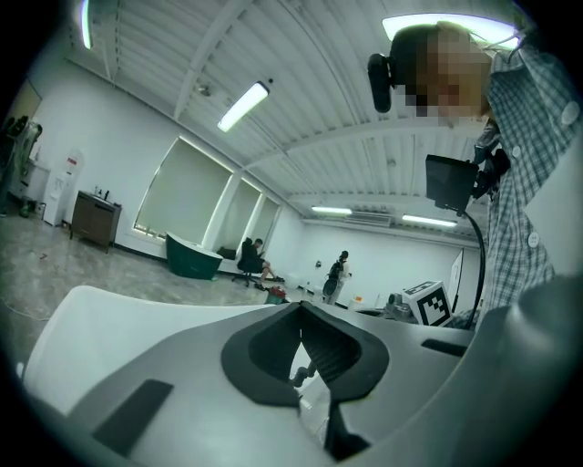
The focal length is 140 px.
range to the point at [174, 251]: 81.1 in
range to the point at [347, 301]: 152.8 in
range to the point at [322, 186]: 139.3 in
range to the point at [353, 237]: 173.0 in
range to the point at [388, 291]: 131.6 in
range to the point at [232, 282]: 123.2 in
